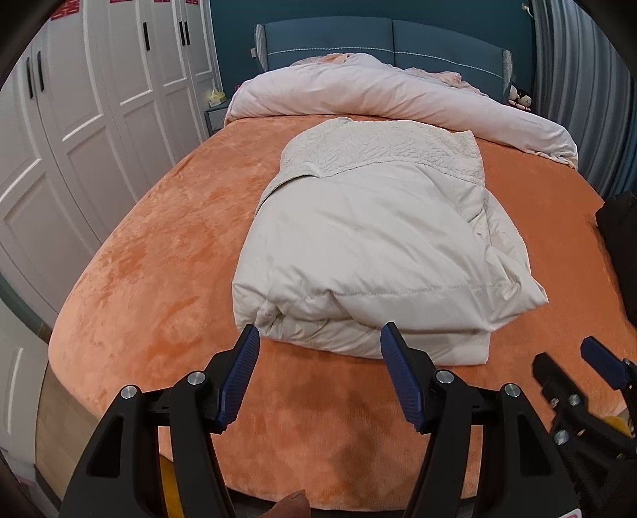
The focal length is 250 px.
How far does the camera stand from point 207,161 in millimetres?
561

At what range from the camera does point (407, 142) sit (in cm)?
22.2

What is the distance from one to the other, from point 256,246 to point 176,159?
1.51 m

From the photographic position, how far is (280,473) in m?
0.14

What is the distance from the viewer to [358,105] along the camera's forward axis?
0.76 m

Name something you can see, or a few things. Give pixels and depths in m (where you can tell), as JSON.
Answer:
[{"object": "cream padded coat", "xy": [370, 247], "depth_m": 0.156}, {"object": "orange bed cover", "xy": [159, 239], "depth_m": 0.351}, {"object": "pale pink duvet", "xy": [397, 95], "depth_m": 0.689}, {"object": "blue headboard", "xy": [389, 40]}]

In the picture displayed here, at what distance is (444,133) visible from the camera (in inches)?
9.47

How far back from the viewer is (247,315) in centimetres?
17.2

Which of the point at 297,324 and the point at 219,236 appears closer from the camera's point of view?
the point at 297,324

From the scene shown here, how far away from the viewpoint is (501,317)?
156mm

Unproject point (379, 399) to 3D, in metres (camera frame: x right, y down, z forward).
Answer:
(0.052, 0.115, 0.186)

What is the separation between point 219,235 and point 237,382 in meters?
0.30

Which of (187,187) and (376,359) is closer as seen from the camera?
(376,359)

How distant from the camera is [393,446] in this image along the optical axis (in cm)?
15.6

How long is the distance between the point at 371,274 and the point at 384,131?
18.2 centimetres

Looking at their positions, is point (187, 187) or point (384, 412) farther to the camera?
point (187, 187)

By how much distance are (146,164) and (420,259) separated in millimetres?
1418

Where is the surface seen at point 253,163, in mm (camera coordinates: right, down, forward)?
(-152, -240, 523)
